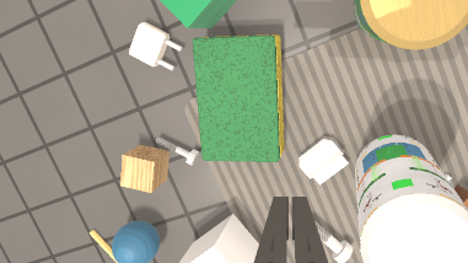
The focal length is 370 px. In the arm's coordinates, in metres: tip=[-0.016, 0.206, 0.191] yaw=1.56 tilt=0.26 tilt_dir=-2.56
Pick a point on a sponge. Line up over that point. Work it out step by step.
Sponge: at (240, 97)
Going straight down, the gripper lands at: (323, 95)
Gap right in the picture ≈ -0.064 m
Gap up in the picture ≈ 0.002 m
Picture right, in the arm's axes = (cos(yaw), sin(yaw)) = (cos(1.56), sin(1.56)) = (0.011, 1.000)
Picture up, in the arm's axes = (-sin(yaw), cos(yaw)) = (-1.000, 0.011)
Move = gap right * picture right + gap up * picture up = -0.064 * (0.011, 1.000) + 0.002 * (-1.000, 0.011) = (-0.003, -0.064) m
New position = tip + move = (-0.016, 0.206) + (-0.003, -0.064) = (-0.019, 0.142) m
Length of the move = sqrt((-0.003)^2 + (-0.064)^2) = 0.064 m
Lined up before the move (within 0.02 m)? 0.064 >= 0.02, so no
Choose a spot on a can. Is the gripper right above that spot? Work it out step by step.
Can: at (413, 221)
Going straight down, the gripper lands at: (323, 95)
Gap right in the picture ≈ 0.057 m
Gap up in the picture ≈ -0.046 m
Picture right, in the arm's axes = (cos(yaw), sin(yaw)) = (cos(1.56), sin(1.56)) = (0.011, 1.000)
Picture up, in the arm's axes = (-sin(yaw), cos(yaw)) = (-1.000, 0.011)
Move = gap right * picture right + gap up * picture up = 0.057 * (0.011, 1.000) + (-0.046) * (-1.000, 0.011) = (0.047, 0.056) m
New position = tip + move = (-0.016, 0.206) + (0.047, 0.056) = (0.031, 0.262) m
Length of the move = sqrt(0.047^2 + 0.056^2) = 0.073 m
Lined up (within 0.02 m)? 0.073 >= 0.02, so no
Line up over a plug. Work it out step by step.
Plug: at (322, 160)
Going straight down, the gripper lands at: (323, 95)
Gap right in the picture ≈ 0.001 m
Gap up in the picture ≈ -0.055 m
Picture right, in the arm's axes = (cos(yaw), sin(yaw)) = (cos(1.56), sin(1.56)) = (0.011, 1.000)
Picture up, in the arm's axes = (-sin(yaw), cos(yaw)) = (-1.000, 0.011)
Move = gap right * picture right + gap up * picture up = 0.001 * (0.011, 1.000) + (-0.055) * (-1.000, 0.011) = (0.055, 0.000) m
New position = tip + move = (-0.016, 0.206) + (0.055, 0.000) = (0.039, 0.206) m
Length of the move = sqrt(0.055^2 + 0.000^2) = 0.055 m
Lined up before the move (within 0.02 m)? 0.055 >= 0.02, so no
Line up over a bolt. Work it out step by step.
Bolt: at (338, 246)
Going straight down, the gripper lands at: (323, 95)
Gap right in the picture ≈ 0.015 m
Gap up in the picture ≈ -0.134 m
Picture right, in the arm's axes = (cos(yaw), sin(yaw)) = (cos(1.56), sin(1.56)) = (0.011, 1.000)
Picture up, in the arm's axes = (-sin(yaw), cos(yaw)) = (-1.000, 0.011)
Move = gap right * picture right + gap up * picture up = 0.015 * (0.011, 1.000) + (-0.134) * (-1.000, 0.011) = (0.134, 0.014) m
New position = tip + move = (-0.016, 0.206) + (0.134, 0.014) = (0.118, 0.220) m
Length of the move = sqrt(0.134^2 + 0.014^2) = 0.135 m
Lined up before the move (within 0.02 m)? 0.135 >= 0.02, so no
